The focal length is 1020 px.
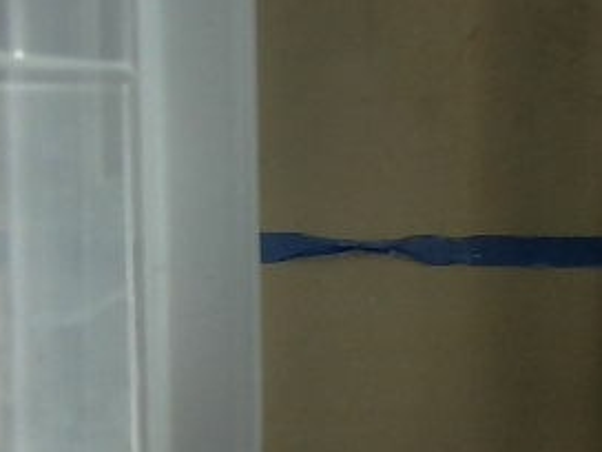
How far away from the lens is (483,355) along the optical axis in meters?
0.323

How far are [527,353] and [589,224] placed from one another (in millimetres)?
45

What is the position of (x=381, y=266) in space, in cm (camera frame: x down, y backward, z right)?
(1.3, -31.9, 2.5)

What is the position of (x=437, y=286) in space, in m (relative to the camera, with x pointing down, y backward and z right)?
(0.019, -0.319, 0.042)

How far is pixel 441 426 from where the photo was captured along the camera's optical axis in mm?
329

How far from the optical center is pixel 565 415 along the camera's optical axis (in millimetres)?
325

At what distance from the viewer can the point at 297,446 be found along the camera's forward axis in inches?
13.11

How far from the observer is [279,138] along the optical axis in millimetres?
312

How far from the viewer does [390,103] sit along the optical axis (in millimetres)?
308

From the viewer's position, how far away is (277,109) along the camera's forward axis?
1.018ft

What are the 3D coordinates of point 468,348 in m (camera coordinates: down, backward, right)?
(0.039, -0.323, 0.053)

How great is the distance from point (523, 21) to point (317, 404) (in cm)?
13.6

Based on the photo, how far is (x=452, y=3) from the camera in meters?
0.300

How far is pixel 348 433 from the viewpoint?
33.1 centimetres

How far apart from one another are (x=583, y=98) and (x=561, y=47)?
0.017 m
